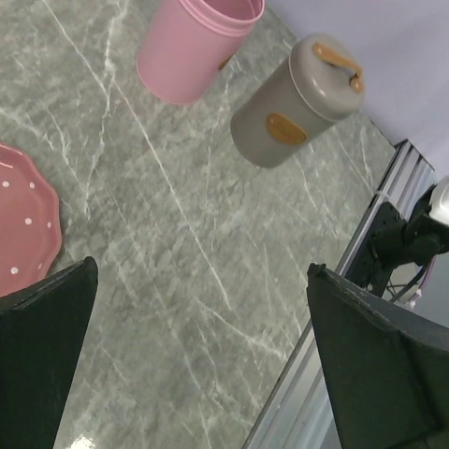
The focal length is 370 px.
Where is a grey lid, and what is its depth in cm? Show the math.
Position in the image: (322, 83)
Opposite edges: (304, 38), (349, 114)
Size in the image = √((349 − 304)² + (114 − 38)²) = 88 px
True size ≈ 10.1 cm
Depth = focal length × true size / size in the image = 370 × 10.1 / 88 = 42.5 cm
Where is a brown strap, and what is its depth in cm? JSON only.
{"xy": [327, 55], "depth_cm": 41.8}
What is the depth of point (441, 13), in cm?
58.9
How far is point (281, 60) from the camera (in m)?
0.65
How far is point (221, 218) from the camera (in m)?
0.49
